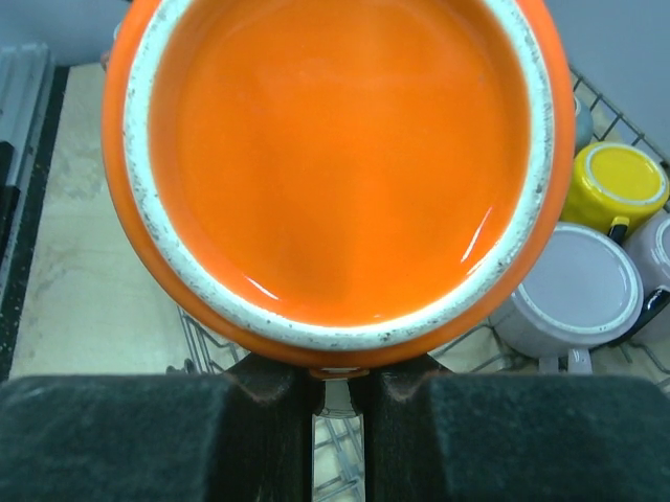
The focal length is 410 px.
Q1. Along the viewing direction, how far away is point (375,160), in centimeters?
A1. 7.8 cm

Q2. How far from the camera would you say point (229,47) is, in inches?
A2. 3.0 in

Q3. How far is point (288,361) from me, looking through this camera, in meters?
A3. 0.080 m

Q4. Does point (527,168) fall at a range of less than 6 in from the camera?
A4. Yep

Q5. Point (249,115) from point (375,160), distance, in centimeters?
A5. 2.5 cm

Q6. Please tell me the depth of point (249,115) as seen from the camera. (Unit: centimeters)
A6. 7.8 cm

